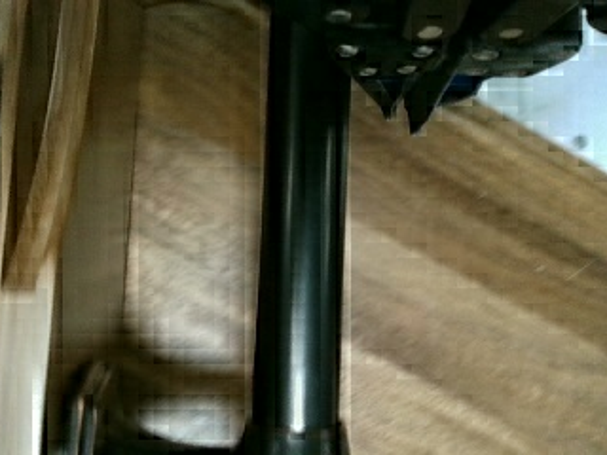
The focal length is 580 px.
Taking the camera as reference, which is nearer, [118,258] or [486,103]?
[118,258]

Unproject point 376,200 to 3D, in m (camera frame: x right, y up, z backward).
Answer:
(0.027, 0.010, -0.216)

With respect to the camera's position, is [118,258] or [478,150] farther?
[478,150]

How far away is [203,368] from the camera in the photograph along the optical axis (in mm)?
200

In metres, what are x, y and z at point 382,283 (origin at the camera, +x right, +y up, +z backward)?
(0.029, -0.020, -0.214)

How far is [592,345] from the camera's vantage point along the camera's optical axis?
0.225 metres

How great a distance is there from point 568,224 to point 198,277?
142 mm

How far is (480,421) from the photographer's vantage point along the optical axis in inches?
8.48

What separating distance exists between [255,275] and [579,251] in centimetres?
12.5

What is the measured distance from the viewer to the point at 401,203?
21.8 centimetres

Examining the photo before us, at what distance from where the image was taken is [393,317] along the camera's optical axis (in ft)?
0.701

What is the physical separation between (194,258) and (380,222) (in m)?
0.069

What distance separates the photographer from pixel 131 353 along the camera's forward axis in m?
0.196

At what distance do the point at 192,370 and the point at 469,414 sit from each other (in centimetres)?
10.1

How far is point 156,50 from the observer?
0.207 meters

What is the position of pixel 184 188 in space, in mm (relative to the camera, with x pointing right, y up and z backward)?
(-42, 14, -204)

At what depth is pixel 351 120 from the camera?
0.218 m

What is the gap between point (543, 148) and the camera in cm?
22.9

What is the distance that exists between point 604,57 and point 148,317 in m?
0.214

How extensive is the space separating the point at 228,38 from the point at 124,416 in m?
0.136
